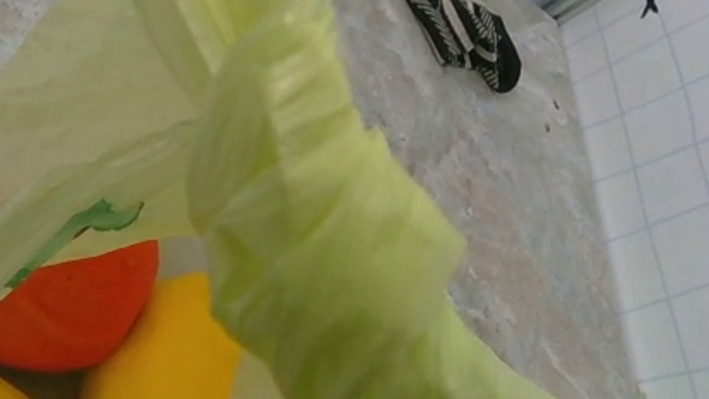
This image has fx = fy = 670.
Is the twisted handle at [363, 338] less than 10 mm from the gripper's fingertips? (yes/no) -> No
